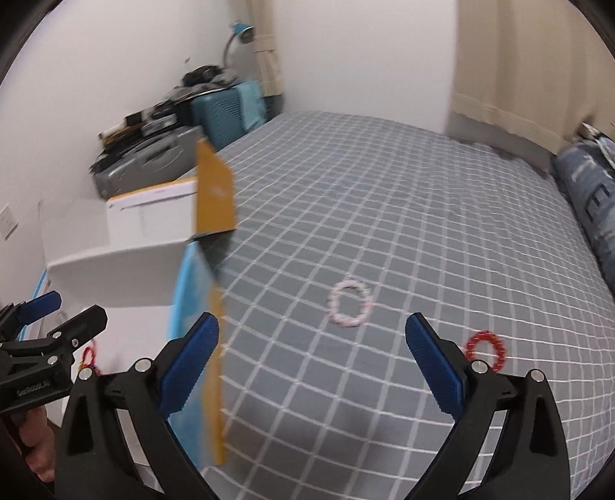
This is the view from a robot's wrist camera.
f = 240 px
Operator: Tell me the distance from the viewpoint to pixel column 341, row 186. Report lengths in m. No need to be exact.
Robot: 0.61 m or so.
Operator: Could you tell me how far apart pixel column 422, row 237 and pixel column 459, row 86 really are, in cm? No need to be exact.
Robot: Best guess: 75 cm.
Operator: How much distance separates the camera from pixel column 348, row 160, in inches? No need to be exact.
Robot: It's about 29 in away.
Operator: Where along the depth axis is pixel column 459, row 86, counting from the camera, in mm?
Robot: Pixel column 459, row 86 sits about 633 mm away.
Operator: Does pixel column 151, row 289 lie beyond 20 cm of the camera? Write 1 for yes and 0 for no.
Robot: 1
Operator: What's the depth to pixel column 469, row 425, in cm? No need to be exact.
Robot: Approximately 4 cm.
